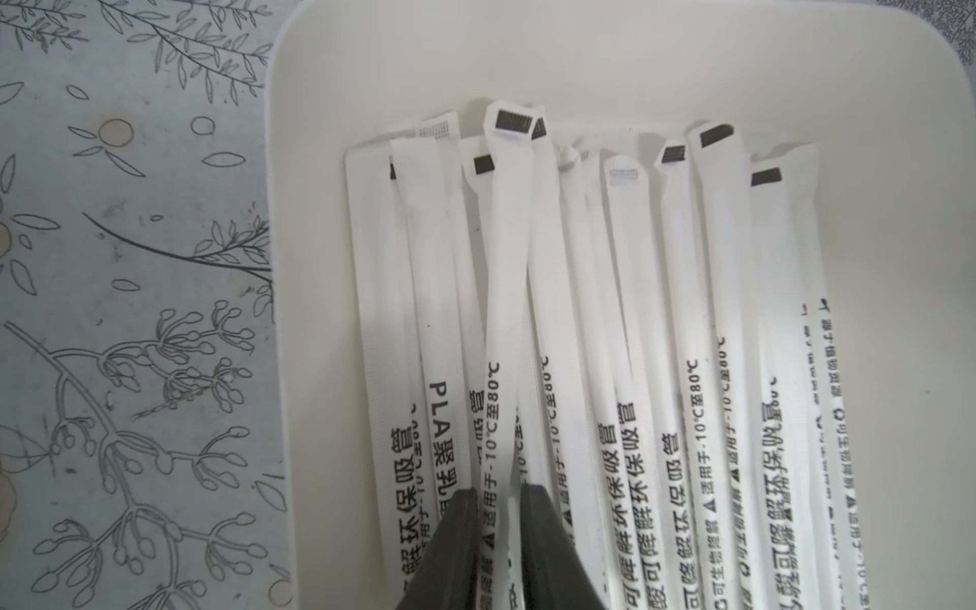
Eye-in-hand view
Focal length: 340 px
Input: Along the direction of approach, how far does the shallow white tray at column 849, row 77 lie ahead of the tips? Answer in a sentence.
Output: Along the tool axis, the shallow white tray at column 849, row 77 sits beyond the tool tip by 65 mm.
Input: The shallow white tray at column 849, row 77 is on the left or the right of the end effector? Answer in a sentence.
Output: In this image, the shallow white tray at column 849, row 77 sits on the gripper's right.
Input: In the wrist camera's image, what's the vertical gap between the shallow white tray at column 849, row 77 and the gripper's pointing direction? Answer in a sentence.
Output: Looking through the wrist camera, the vertical separation between the gripper's forward line and the shallow white tray at column 849, row 77 is 100 mm up.
